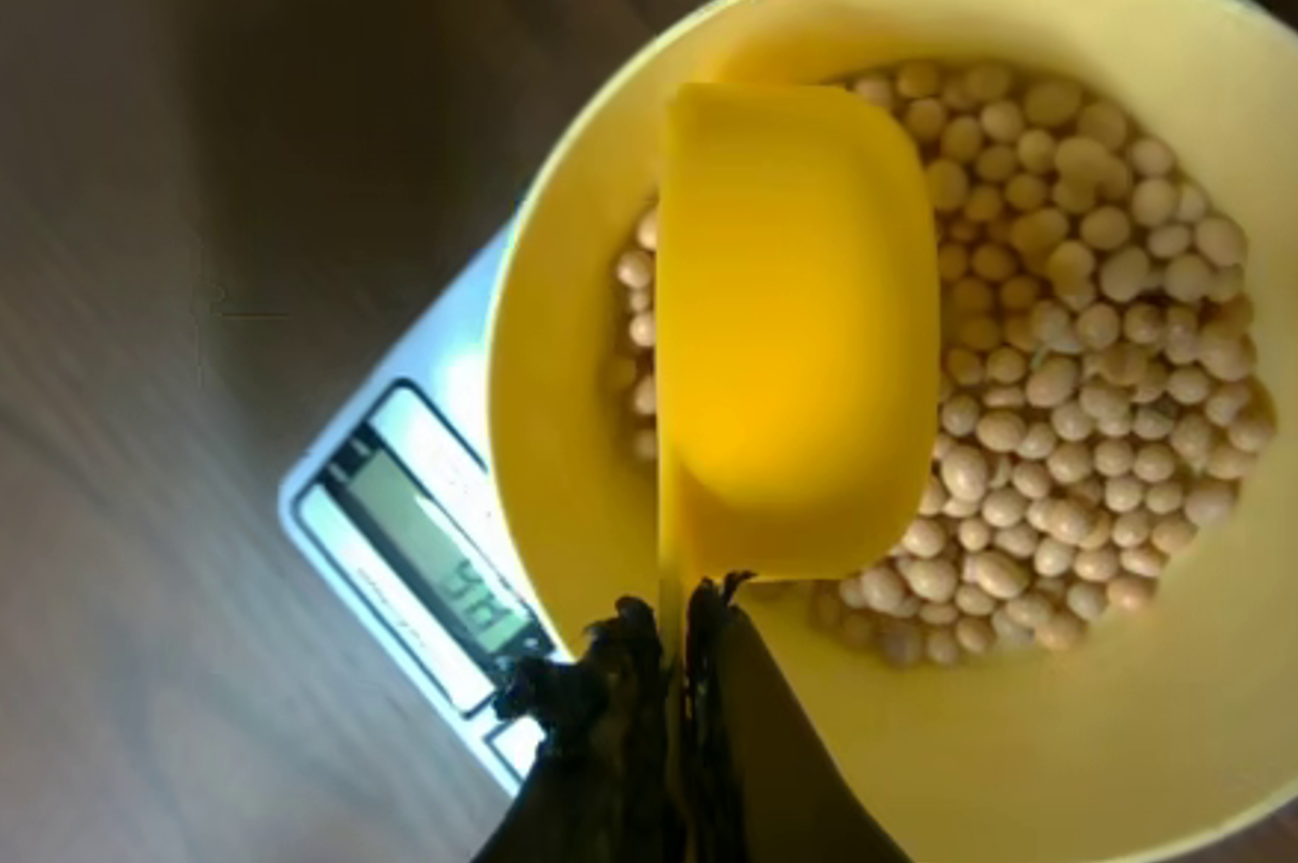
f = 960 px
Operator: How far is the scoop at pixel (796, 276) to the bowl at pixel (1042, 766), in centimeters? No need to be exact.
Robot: 8 centimeters
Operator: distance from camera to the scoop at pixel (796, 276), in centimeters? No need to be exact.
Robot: 10 centimeters
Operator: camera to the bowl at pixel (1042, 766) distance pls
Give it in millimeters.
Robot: 134 millimeters
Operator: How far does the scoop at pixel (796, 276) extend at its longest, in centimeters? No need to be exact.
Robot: 5 centimeters
